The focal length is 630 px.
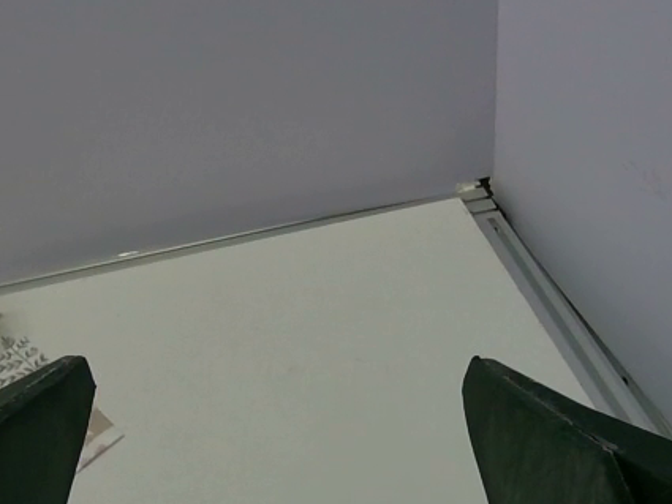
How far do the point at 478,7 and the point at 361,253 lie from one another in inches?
11.67

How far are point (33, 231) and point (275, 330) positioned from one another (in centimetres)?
36.8

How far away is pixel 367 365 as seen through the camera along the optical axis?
59.2 cm

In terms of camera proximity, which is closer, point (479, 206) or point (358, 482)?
point (358, 482)

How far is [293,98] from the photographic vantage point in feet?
2.392

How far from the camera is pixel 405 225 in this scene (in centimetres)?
76.8

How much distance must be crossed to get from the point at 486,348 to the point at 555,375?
0.064 metres

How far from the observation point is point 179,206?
0.788 meters

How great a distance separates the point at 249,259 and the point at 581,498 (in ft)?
2.213

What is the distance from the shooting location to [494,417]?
5.05 inches

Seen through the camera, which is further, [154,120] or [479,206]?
[479,206]

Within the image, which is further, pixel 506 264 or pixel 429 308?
pixel 506 264

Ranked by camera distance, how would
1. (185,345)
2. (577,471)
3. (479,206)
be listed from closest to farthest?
(577,471), (185,345), (479,206)

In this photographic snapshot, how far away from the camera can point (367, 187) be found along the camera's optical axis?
81.8 cm

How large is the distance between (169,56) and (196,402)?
14.68 inches

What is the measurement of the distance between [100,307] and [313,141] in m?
0.325

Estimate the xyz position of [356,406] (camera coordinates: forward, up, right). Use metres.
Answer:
(0.554, -0.138, 0.018)

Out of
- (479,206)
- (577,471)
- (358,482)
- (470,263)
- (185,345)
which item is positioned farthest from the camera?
(479,206)

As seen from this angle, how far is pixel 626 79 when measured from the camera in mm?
508

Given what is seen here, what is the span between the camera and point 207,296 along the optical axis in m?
0.707

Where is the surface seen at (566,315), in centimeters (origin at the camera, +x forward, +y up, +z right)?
(62.8, -6.2, 22.3)

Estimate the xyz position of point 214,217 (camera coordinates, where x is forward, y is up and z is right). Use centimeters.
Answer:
(80.7, 4.5, -15.9)

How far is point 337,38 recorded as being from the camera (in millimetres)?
697
